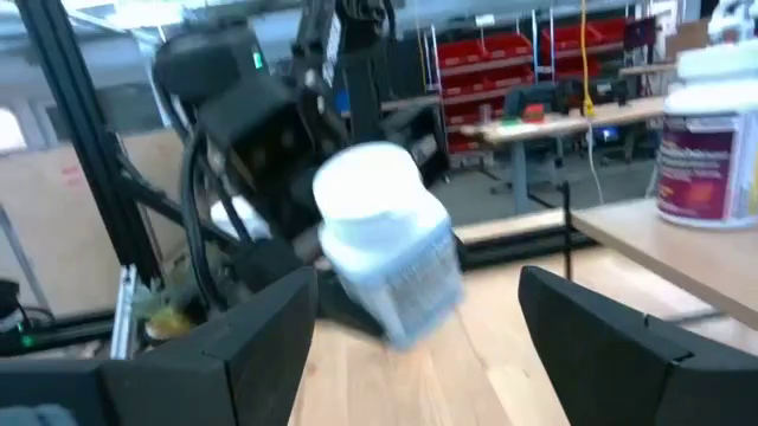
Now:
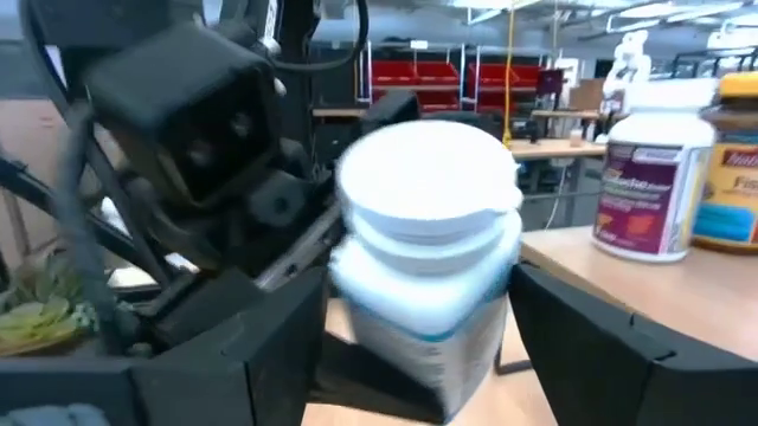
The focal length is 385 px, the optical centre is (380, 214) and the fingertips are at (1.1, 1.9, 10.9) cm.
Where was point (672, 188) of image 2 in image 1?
[730, 155]
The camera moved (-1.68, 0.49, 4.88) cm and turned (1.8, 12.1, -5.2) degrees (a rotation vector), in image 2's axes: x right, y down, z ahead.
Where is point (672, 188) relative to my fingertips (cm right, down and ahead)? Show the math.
In image 1: (730, 155)
Lens distortion: small
Without the rotation = (730, 155) rotated by (-1.8, -12.1, 5.2) degrees = (606, 199)
Parallax in x = 606 - 672 = -66 px
Pixels from centre = 606 - 380 = 226 px
Depth = (focal length * move right - pixels from centre * move ahead) / parallax = (385 * (-1.68) - 226 * 4.88) / (-66) = (-646.8 - 1102.88) / (-66) = -1749.68 / (-66) = 26.5 cm
Right of the camera ≈ 20.3 cm
Down from the camera ≈ -1.8 cm
From the fingertips = (right, down, depth) - fingertips = (20.3, -1.8, 26.5) - (1.1, 1.9, 10.9) = (19.2, -3.7, 15.6) cm
If I closed now, would that point be between the fingertips? no
